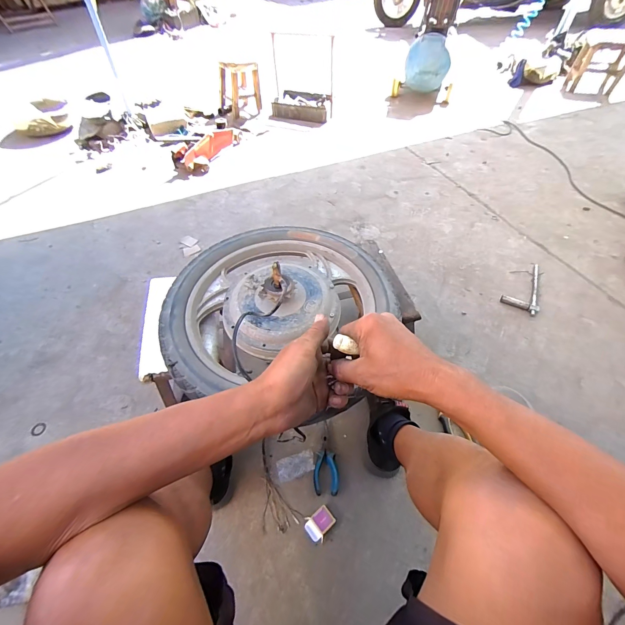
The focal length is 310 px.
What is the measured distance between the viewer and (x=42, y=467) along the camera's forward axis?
0.22 m

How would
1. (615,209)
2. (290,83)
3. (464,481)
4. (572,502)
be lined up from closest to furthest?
1. (572,502)
2. (464,481)
3. (615,209)
4. (290,83)

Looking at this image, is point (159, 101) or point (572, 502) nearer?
point (572, 502)

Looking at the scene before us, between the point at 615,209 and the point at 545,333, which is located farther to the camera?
the point at 615,209

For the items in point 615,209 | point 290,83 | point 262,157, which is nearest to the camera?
point 615,209

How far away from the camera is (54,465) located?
8.84 inches

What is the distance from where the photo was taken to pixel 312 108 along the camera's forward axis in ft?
5.72

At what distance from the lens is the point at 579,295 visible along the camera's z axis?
37.83 inches

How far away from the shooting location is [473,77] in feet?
6.34

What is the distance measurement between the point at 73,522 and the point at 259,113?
79.97 inches

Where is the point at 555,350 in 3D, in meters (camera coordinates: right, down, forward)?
(0.679, 0.107, 0.856)

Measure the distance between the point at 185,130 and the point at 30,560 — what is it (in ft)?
6.22

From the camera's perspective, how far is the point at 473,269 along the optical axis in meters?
1.05

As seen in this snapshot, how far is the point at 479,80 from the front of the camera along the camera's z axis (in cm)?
191.9

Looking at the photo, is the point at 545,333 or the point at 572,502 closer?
the point at 572,502

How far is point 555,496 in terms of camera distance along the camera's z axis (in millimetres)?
228

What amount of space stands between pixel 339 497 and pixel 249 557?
0.671 feet

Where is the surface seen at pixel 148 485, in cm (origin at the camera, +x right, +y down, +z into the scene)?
(-13.5, 14.2, 25.2)

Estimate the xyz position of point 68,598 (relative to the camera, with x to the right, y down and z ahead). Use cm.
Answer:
(-14.8, 17.4, 18.6)

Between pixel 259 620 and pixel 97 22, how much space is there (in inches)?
78.87

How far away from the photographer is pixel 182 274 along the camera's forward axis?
1.953 ft

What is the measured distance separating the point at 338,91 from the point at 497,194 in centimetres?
104.3

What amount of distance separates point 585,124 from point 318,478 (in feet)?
6.91
